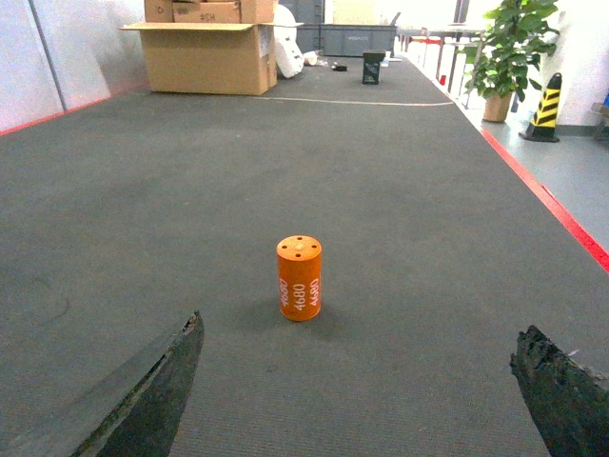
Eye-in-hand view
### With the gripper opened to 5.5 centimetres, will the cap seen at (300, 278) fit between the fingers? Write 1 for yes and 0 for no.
1

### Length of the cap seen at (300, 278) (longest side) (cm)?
I'd say 9.1 centimetres.

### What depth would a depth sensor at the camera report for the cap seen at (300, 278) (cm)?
About 37.4 centimetres from the camera.

